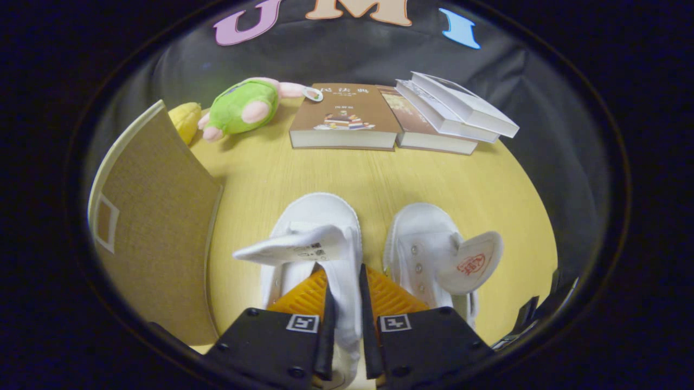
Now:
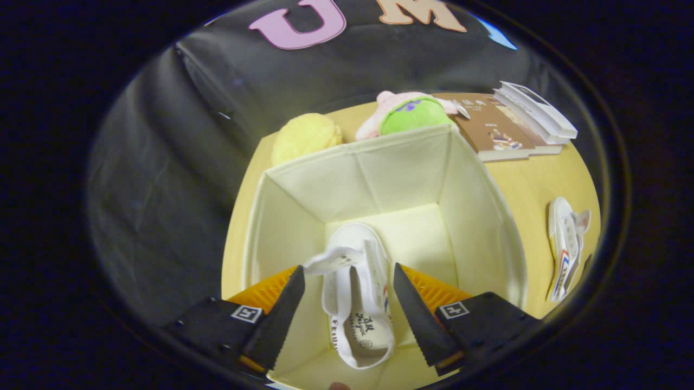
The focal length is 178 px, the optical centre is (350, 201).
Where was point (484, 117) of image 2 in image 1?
[344, 101]
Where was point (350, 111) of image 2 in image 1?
hidden
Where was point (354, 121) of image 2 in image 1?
hidden
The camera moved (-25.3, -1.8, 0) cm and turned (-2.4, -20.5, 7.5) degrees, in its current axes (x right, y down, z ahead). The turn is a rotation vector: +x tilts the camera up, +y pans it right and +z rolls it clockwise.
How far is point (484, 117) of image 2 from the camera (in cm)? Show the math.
Match in image 1: (344, 101)
Lens distortion: too large to triangulate
Depth ~ 28.2 cm
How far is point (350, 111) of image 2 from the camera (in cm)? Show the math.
Match in image 1: hidden, so can't triangulate
Depth ~ 49.5 cm
